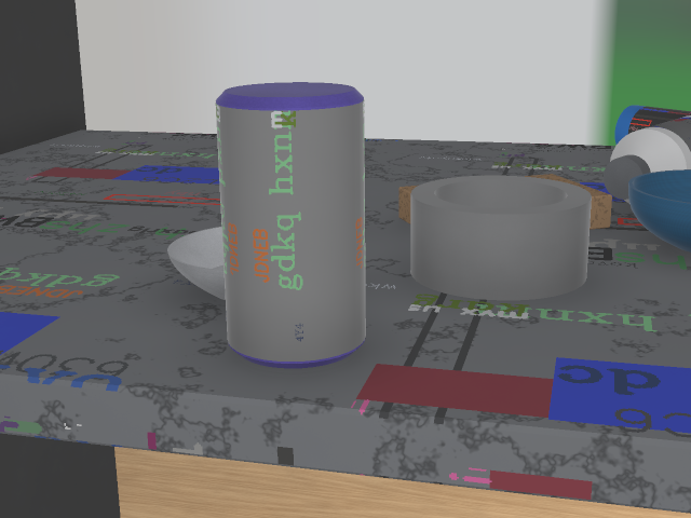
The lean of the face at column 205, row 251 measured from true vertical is 41 deg.
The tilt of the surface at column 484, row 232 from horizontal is 90 deg.
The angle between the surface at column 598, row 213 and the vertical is 0 deg.
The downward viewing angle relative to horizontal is 16 deg.
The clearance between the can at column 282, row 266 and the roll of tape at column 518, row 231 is 3.0 in.
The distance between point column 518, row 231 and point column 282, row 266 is 6.0 in.
